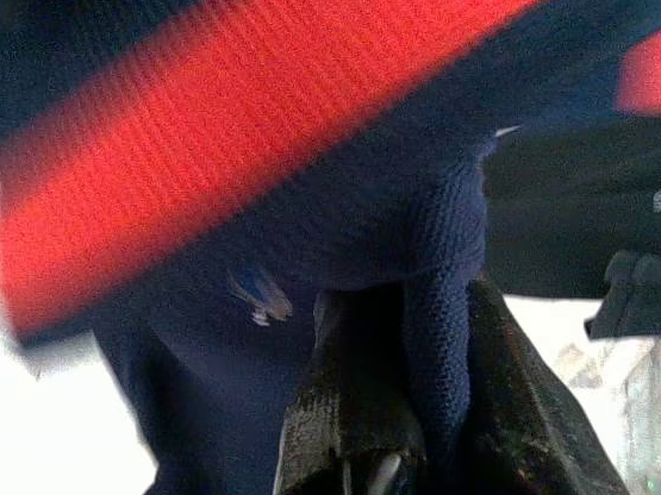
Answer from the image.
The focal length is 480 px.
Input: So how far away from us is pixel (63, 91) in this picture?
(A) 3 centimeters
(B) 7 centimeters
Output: B
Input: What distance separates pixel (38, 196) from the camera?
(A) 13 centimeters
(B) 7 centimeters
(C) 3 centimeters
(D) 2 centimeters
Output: B
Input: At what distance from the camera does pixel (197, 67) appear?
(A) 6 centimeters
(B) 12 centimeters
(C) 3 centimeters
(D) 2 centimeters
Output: A
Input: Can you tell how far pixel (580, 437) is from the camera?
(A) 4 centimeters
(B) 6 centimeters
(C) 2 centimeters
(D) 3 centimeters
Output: B
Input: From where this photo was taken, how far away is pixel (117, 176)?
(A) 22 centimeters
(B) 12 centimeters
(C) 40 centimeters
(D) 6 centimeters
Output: D
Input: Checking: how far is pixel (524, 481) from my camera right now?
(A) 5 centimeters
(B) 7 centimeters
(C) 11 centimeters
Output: A
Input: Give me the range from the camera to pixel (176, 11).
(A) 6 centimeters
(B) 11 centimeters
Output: A
